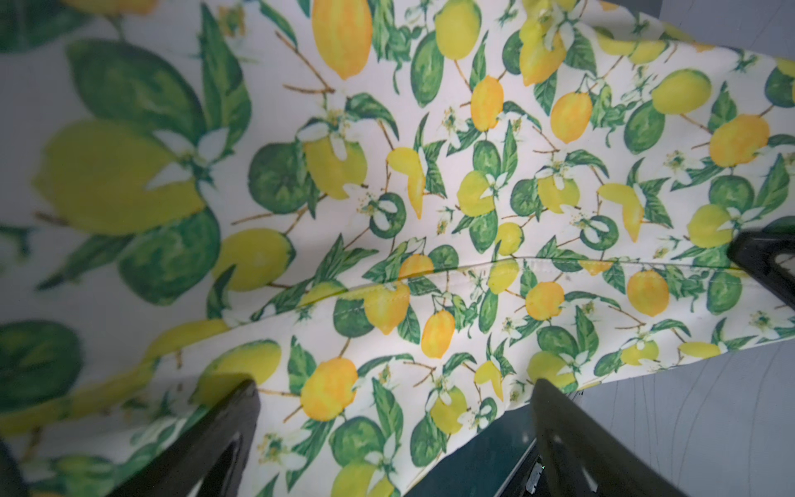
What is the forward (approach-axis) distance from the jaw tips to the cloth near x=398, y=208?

roughly 0.053 m

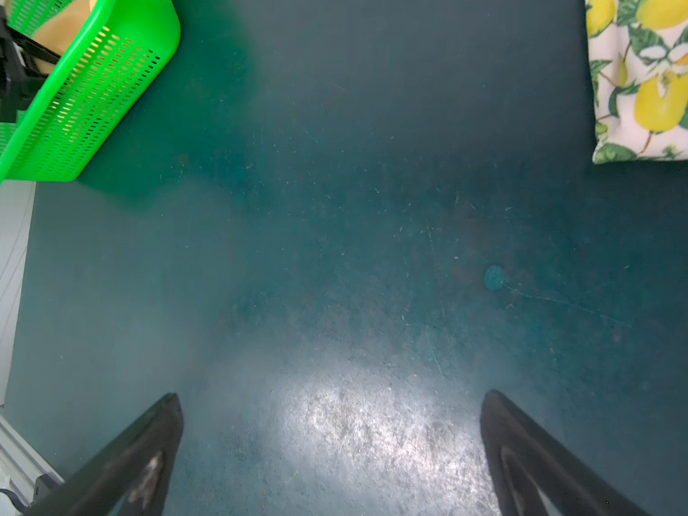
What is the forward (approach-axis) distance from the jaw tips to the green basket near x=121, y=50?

roughly 0.323 m

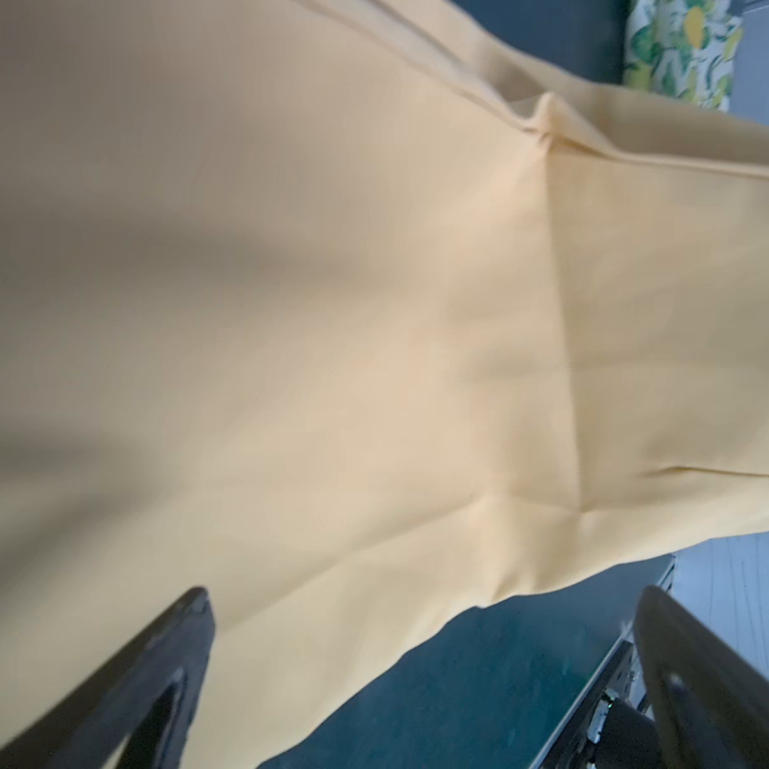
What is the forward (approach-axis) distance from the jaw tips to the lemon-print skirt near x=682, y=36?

roughly 0.260 m

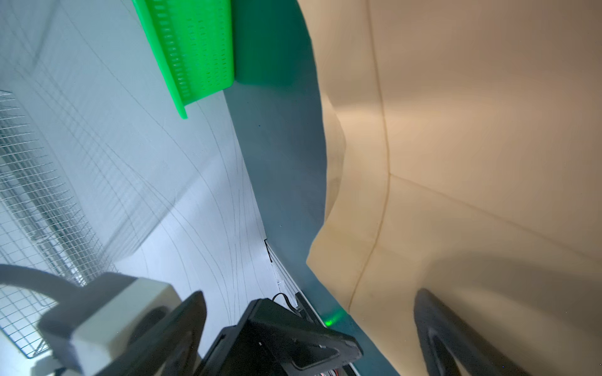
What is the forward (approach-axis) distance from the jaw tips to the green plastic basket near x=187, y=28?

roughly 0.209 m

